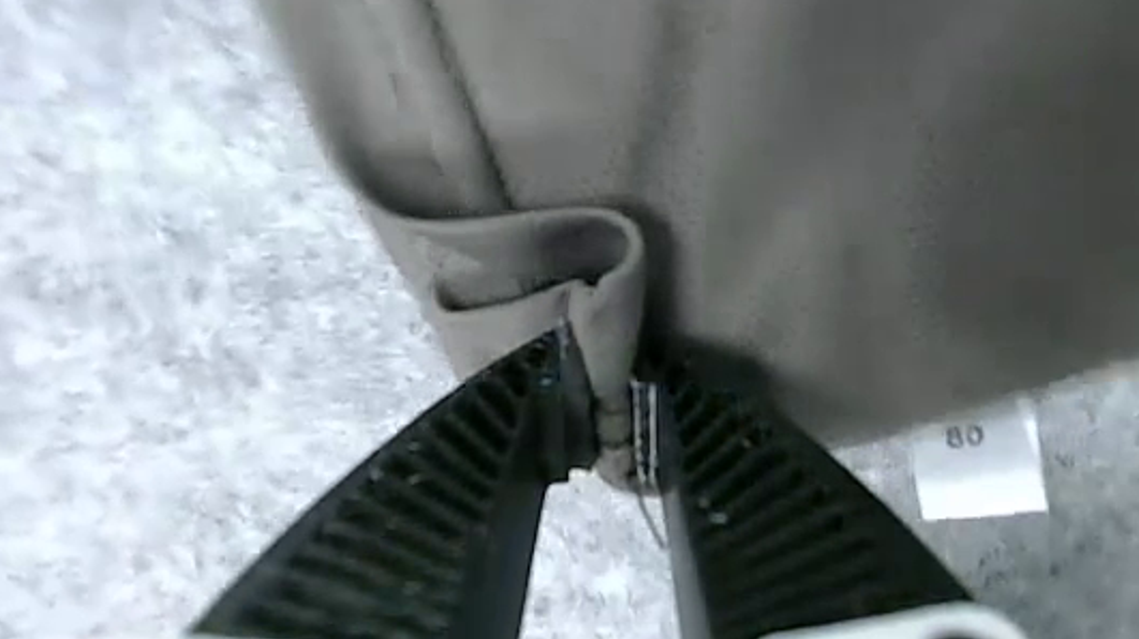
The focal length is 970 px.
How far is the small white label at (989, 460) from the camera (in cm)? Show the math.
True size ≈ 2.1 cm
Edge pixels: (912, 471), (1041, 453)
Apparent size = √((1041 − 912)² + (471 − 453)²) = 130 px
Distance = focal length × true size ÷ apparent size = 970 × 2.1 ÷ 130 = 15.7 cm
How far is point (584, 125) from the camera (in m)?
0.125
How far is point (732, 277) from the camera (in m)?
0.132
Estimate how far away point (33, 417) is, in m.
0.156
